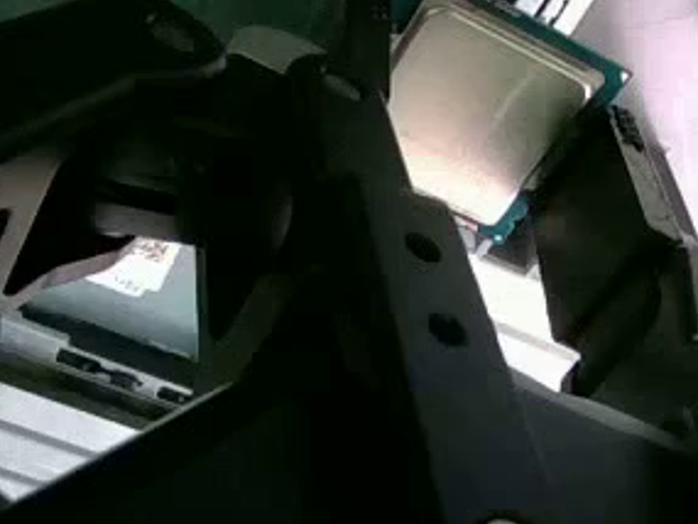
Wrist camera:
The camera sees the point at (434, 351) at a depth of 78 millimetres.
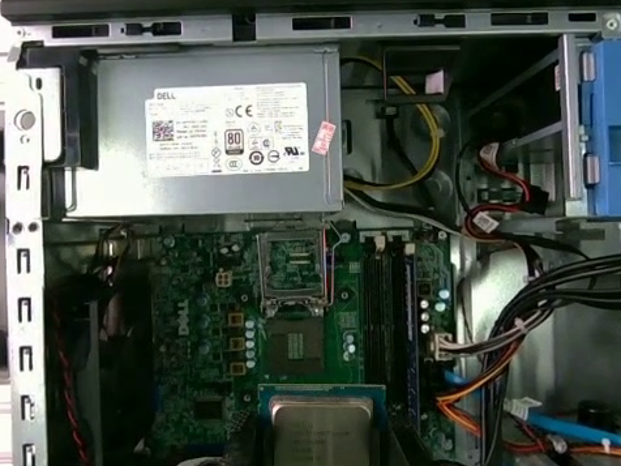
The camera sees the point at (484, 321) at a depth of 405 millimetres.
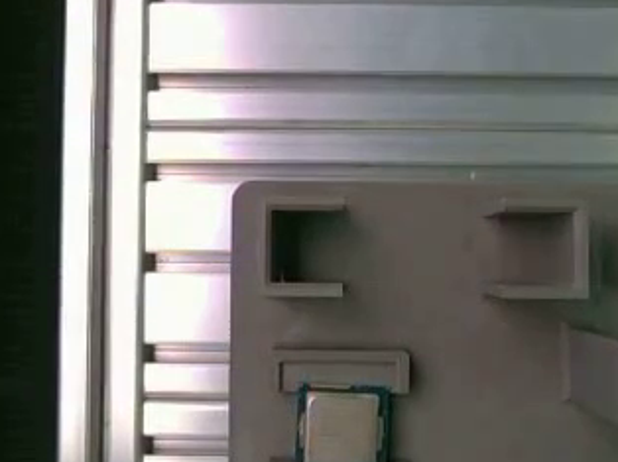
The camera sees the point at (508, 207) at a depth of 304 millimetres.
